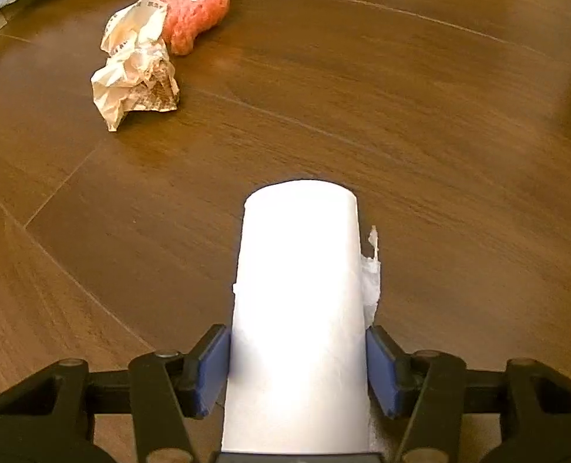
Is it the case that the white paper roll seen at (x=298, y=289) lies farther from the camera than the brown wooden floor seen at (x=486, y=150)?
no
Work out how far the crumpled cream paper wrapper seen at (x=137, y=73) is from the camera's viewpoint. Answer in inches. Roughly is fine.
10 inches
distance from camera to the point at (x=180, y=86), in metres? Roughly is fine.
0.29 metres
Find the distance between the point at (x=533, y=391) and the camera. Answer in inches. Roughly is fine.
3 inches
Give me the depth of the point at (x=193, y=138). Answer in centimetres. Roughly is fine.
25 centimetres
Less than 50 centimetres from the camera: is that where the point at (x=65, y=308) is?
yes
